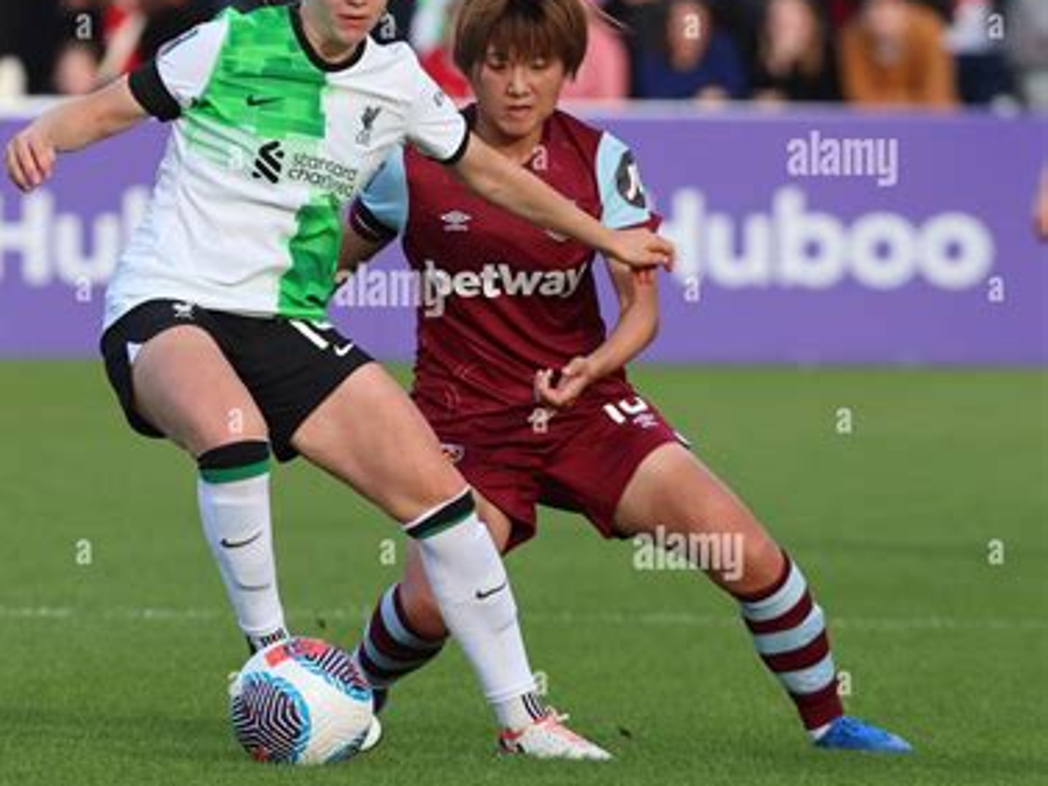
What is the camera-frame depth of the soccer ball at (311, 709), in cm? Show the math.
Edges: (228, 702), (374, 702)
True size parallel to the image plane ≈ 33.0 cm
Size in pixels = 374 − 228 = 146 px
Focal length ≈ 3800 px
Depth = focal length × true size / size in pixels = 3800 × 33.0 / 146 = 858.9 cm
